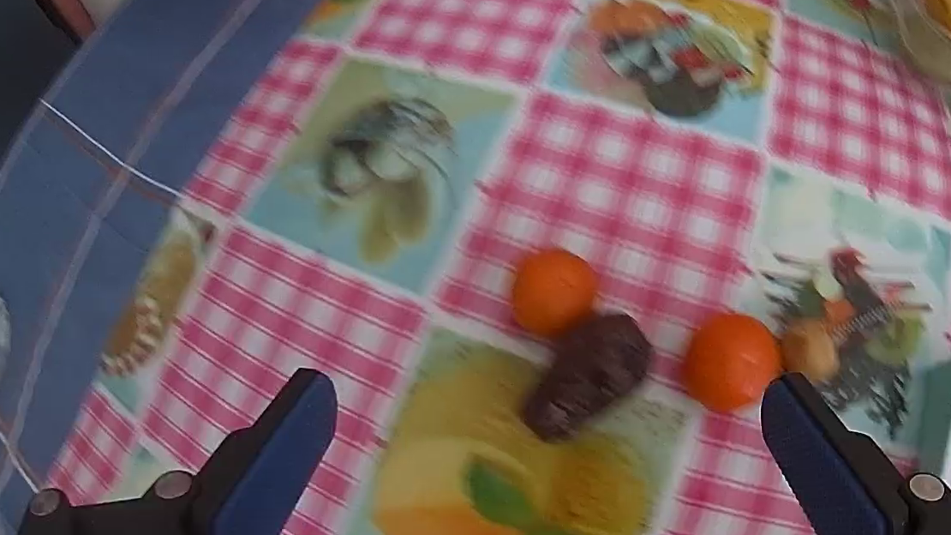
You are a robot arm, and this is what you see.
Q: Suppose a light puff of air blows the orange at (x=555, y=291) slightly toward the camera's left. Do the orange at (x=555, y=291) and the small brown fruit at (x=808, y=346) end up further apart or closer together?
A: further apart
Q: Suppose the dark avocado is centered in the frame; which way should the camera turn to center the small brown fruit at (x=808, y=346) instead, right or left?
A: right
